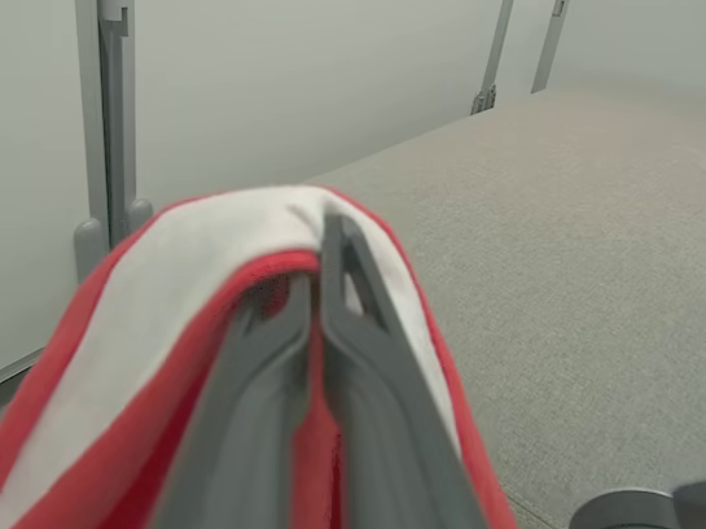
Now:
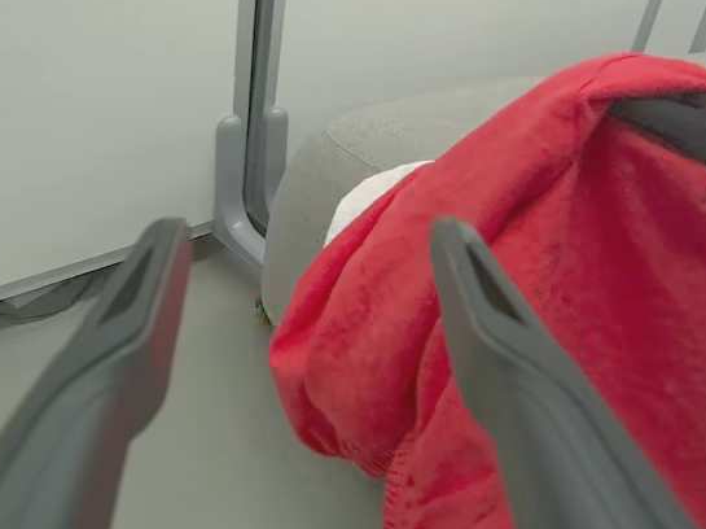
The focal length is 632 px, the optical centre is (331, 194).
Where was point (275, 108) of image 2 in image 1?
[137, 201]
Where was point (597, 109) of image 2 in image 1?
moved
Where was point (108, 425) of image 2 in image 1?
on the gripper
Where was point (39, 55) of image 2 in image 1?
out of view
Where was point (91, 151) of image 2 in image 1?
out of view
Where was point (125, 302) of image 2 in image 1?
on the gripper
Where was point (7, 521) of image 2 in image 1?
on the gripper
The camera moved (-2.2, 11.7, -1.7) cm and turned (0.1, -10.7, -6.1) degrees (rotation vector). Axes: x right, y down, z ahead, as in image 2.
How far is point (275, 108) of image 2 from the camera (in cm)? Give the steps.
Same point in image 1: (137, 201)
Lens distortion: small
Corrected for the turn = (137, 201) rotated by (-0.1, 10.7, 6.1) degrees = (261, 188)
Disparity in y = 188 - 108 = 80 px
Pixels from centre = 188 - 194 = -6 px
Depth = (focal length * move down - pixels from centre * move ahead) / disparity = (632 * 11.7 - (-6) * (-1.7)) / 80 = (7394.4 - 10.2) / 80 = 7384.2 / 80 = 92.3 cm
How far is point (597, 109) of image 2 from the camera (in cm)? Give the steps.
Same point in image 1: it moved, so can't triangulate
Estimated depth: about 16.4 cm
